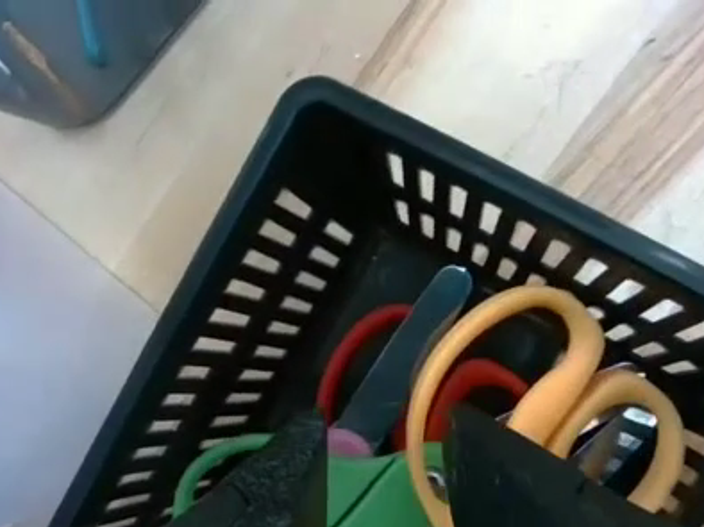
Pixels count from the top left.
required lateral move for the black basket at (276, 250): Left
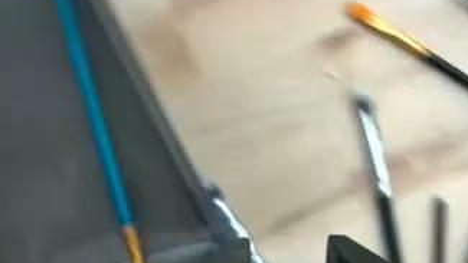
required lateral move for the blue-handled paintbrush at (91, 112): Left
